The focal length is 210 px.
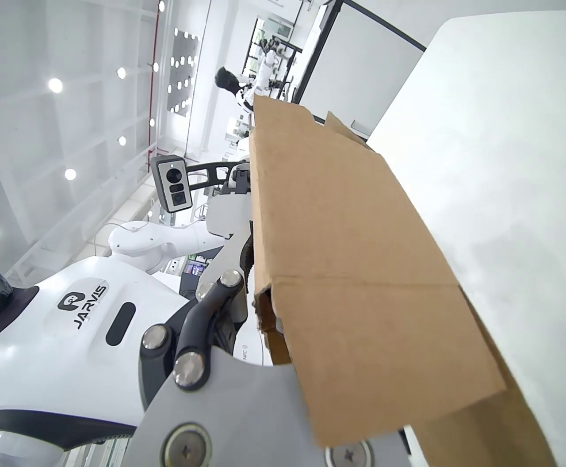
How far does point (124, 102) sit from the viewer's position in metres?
4.558

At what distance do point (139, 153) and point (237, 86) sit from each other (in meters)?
4.382

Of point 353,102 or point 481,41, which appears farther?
point 353,102

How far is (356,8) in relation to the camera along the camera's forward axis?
2.022 feet

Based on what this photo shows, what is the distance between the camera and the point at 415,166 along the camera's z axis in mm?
445

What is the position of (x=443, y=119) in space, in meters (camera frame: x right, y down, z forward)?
(0.349, -0.225, 0.400)

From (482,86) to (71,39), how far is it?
529.7cm

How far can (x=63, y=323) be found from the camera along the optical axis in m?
0.282

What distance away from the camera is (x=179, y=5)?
4.503 meters

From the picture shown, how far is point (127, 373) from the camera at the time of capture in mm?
297

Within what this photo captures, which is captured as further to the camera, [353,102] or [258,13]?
[258,13]

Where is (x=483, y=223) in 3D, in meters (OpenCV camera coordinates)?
(0.315, -0.010, 0.290)

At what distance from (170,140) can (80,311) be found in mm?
7089

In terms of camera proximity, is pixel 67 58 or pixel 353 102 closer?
pixel 353 102

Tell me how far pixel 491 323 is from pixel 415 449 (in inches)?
8.71

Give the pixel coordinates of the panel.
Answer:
(335, 248)

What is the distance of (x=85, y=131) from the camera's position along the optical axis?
12.711 feet

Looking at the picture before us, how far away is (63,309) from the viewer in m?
0.294
